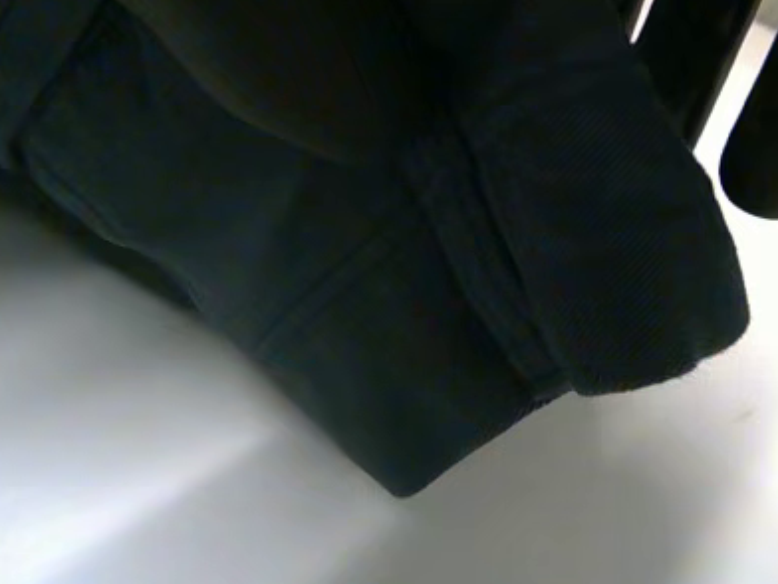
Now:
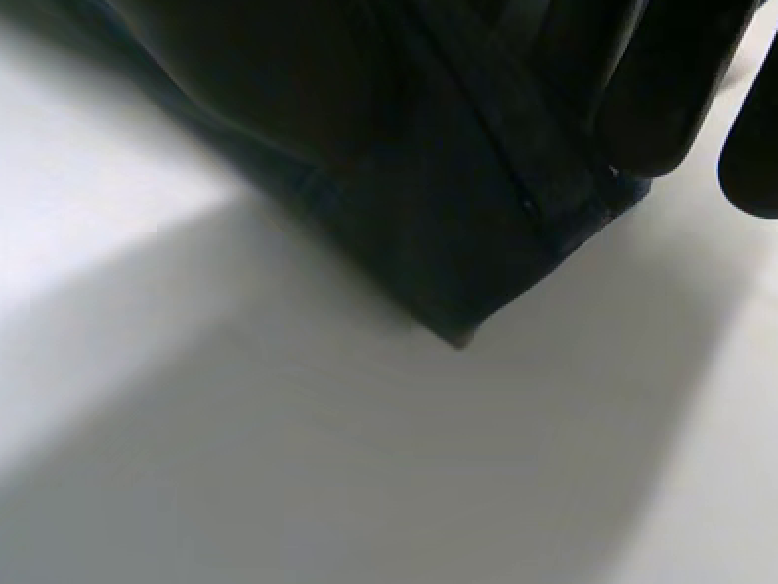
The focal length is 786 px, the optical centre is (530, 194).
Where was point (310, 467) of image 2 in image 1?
out of view
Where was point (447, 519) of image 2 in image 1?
out of view
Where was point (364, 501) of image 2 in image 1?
out of view
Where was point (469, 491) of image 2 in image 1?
out of view
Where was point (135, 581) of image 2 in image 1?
out of view
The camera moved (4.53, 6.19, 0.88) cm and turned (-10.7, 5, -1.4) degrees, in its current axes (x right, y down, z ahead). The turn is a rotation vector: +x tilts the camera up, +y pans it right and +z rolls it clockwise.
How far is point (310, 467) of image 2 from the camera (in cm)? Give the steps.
Match in image 1: out of view, so can't triangulate
Depth: about 20.5 cm
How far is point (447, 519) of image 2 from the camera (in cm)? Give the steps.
Match in image 1: out of view, so can't triangulate
Depth: about 21.0 cm
